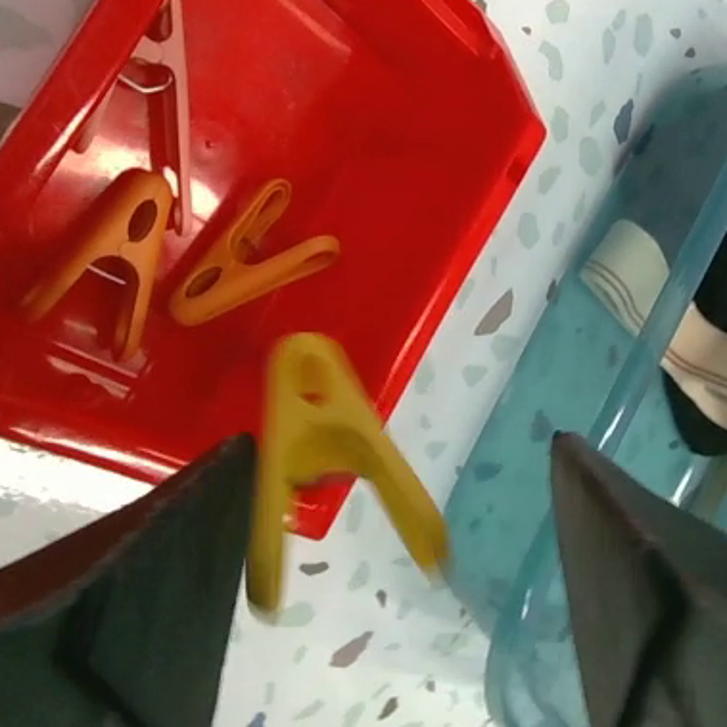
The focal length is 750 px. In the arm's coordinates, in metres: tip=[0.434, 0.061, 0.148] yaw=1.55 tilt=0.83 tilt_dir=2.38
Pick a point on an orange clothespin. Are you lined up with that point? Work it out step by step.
Orange clothespin: at (225, 279)
Where the gripper would land if it went straight down: (192, 312)
Gap right in the picture ≈ 0.012 m
Gap up in the picture ≈ 0.010 m
Picture right, in the arm's axes = (cos(yaw), sin(yaw)) = (cos(1.55), sin(1.55)) = (0.021, 1.000)
Picture up, in the arm's axes = (-sin(yaw), cos(yaw)) = (-1.000, 0.021)
Move = gap right × picture right + gap up × picture up = 0.012 × (0.021, 1.000) + 0.010 × (-1.000, 0.021) = (-0.010, 0.012) m
Target = tip + move = (0.434, 0.061) + (-0.010, 0.012) = (0.424, 0.073) m
Distance to move = √((-0.010)² + 0.012²) = 0.016 m
Lined up (within 0.02 m)? 0.016 < 0.02, so yes
